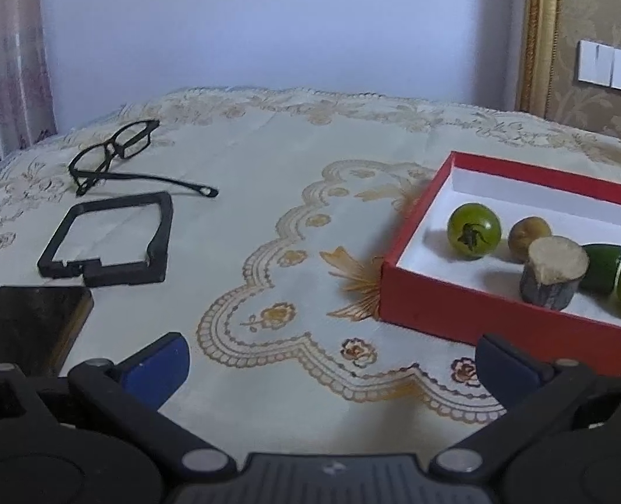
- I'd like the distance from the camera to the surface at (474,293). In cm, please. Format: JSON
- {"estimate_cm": 18.0}
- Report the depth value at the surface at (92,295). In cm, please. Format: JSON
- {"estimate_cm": 23.6}
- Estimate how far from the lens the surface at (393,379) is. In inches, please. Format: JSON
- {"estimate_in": 7.2}
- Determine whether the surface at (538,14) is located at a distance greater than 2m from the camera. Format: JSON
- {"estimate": false}
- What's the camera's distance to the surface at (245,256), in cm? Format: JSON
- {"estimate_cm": 27.0}
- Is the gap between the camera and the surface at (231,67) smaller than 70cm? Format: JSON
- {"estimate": false}
